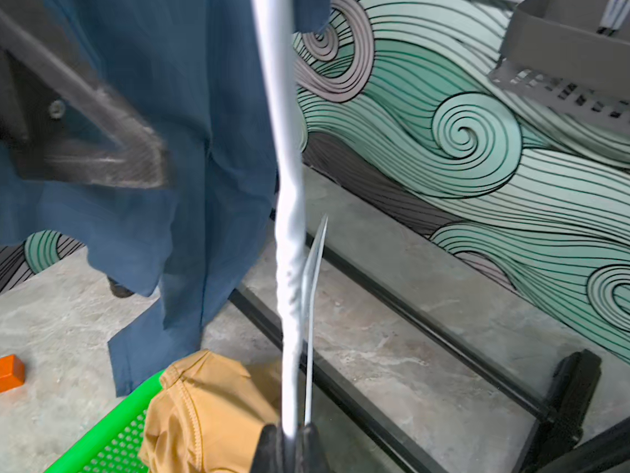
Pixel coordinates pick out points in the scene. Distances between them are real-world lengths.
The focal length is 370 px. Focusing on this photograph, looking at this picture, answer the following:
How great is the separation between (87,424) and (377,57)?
64.9 cm

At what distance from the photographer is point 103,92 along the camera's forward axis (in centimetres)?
10.5

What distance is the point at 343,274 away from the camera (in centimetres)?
63.2

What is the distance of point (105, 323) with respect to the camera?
0.542 meters

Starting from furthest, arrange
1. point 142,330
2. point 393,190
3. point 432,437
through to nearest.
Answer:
point 393,190, point 142,330, point 432,437

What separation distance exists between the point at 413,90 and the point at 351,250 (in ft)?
0.866

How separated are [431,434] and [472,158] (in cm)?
37.5

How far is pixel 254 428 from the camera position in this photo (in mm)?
297

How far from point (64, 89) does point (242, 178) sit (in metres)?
0.420

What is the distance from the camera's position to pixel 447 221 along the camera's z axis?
0.685 m

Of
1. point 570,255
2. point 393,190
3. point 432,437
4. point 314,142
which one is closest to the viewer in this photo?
point 432,437

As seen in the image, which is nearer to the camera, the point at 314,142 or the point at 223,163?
the point at 223,163

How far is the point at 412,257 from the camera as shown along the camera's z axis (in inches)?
26.37

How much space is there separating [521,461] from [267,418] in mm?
341

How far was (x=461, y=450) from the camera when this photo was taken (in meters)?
0.472

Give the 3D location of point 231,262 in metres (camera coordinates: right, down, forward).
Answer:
(-0.125, 0.035, 0.551)

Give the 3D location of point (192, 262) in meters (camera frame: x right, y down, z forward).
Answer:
(-0.162, 0.032, 0.482)

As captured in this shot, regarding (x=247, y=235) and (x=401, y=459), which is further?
(x=247, y=235)

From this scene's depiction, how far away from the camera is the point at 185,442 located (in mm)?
313

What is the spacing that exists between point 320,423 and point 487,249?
39.0 cm

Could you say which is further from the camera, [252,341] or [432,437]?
[252,341]

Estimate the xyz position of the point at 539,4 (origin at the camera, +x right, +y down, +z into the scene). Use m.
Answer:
(0.217, -0.212, 0.382)

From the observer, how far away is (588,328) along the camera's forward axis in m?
0.605
